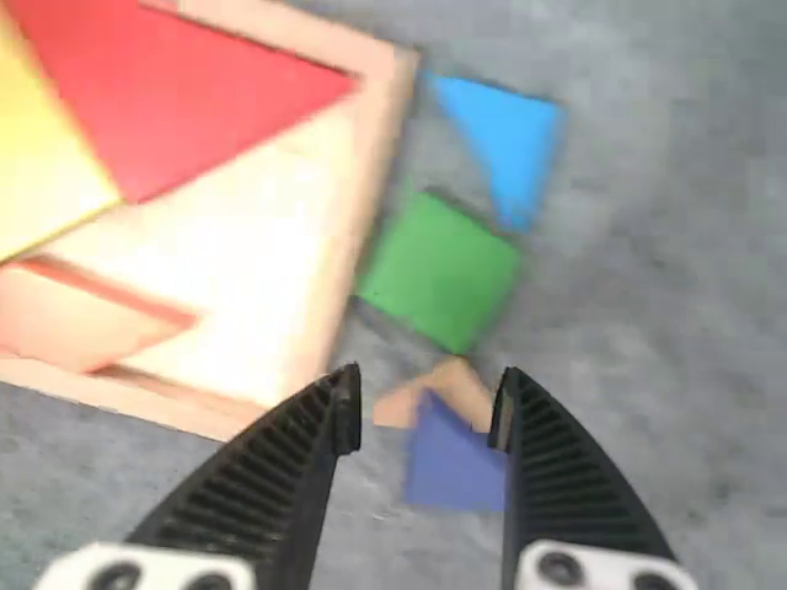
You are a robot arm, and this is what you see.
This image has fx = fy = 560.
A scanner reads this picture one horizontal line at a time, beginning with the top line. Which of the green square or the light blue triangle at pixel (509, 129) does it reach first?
the light blue triangle
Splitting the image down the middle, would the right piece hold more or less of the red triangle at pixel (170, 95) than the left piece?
less
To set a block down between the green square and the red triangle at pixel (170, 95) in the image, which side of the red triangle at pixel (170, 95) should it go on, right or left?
right
